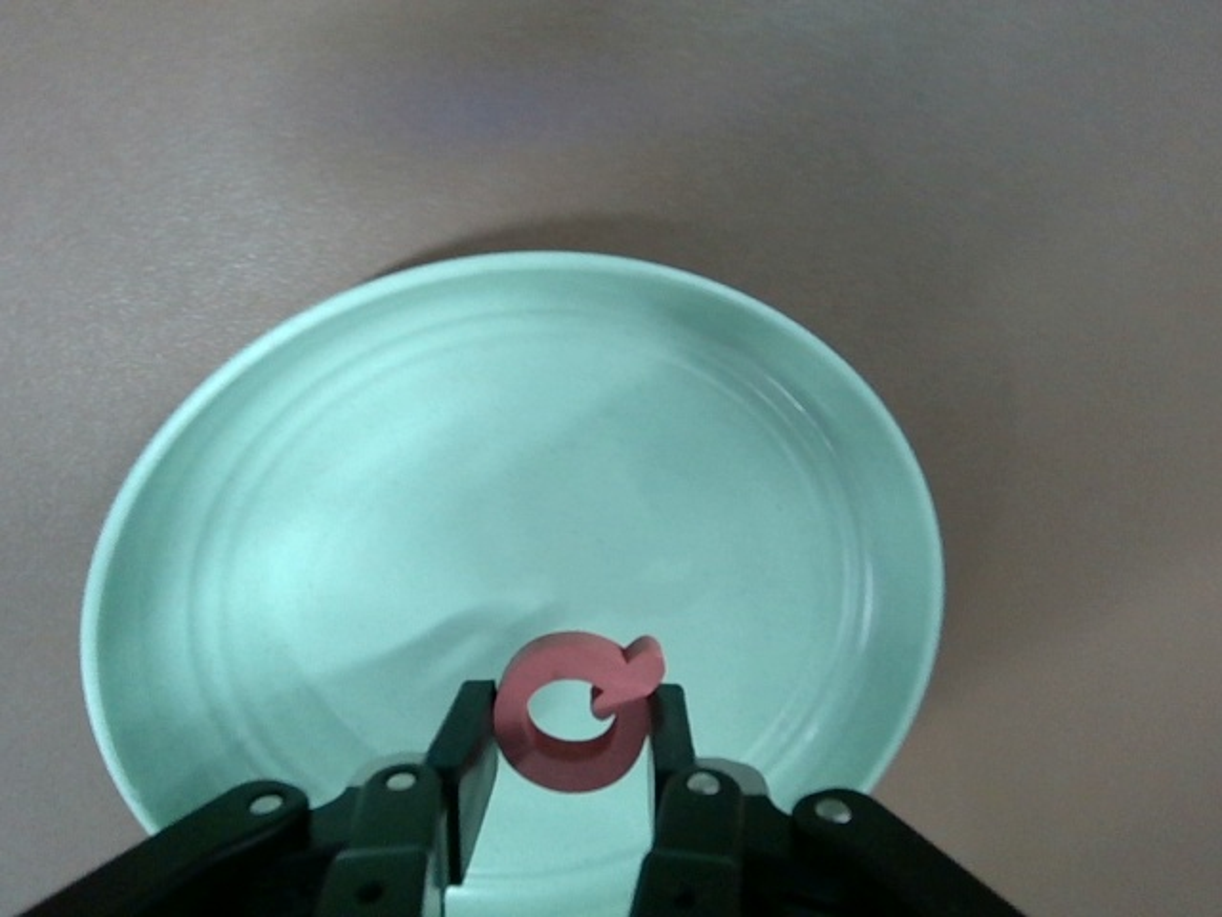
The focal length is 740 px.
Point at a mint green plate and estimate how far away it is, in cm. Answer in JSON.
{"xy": [485, 453], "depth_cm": 17.5}
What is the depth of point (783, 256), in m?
0.176
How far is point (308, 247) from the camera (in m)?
0.158
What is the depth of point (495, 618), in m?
0.192
